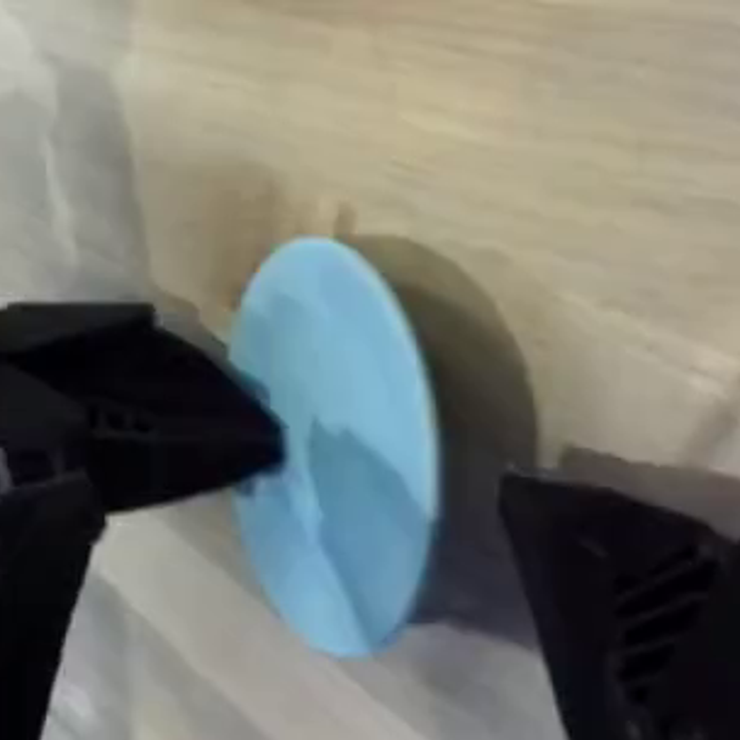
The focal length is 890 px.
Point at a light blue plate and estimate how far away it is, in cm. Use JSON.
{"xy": [337, 514], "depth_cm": 24.9}
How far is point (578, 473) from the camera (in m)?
0.22
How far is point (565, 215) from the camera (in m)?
0.21
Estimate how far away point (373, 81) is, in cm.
24.5
